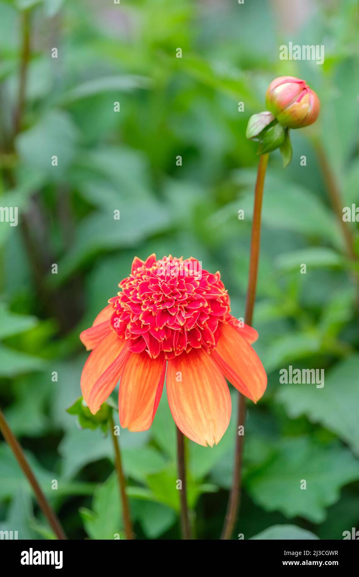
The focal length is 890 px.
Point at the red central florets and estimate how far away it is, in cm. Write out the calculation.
Location: (169, 306)
Edge pixels: (113, 313), (228, 300)
Span in pixels = √((228 − 113)² + (313 − 300)²) = 116 px
True span ≈ 5.0 cm
Depth = focal length × true span / span in pixels = 890 × 5.0 / 116 = 38.4 cm
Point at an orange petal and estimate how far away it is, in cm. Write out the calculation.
Location: (199, 397)
Edge pixels: (186, 353), (211, 445)
Span in pixels = √((211 − 186)² + (445 − 353)²) = 95 px
True span ≈ 4.0 cm
Depth = focal length × true span / span in pixels = 890 × 4.0 / 95 = 37.5 cm
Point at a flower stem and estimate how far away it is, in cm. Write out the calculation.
Location: (249, 316)
Edge pixels: (229, 538), (264, 154)
Span in pixels = √((264 − 229)² + (538 − 154)²) = 386 px
True span ≈ 17.7 cm
Depth = focal length × true span / span in pixels = 890 × 17.7 / 386 = 40.8 cm
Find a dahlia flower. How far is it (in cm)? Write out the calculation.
Location: (173, 343)
Edge pixels: (120, 284), (229, 421)
Span in pixels = √((229 − 120)² + (421 − 284)²) = 175 px
True span ≈ 7.5 cm
Depth = focal length × true span / span in pixels = 890 × 7.5 / 175 = 38.1 cm
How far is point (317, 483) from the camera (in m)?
0.523
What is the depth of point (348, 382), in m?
0.578
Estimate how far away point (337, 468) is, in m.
0.527
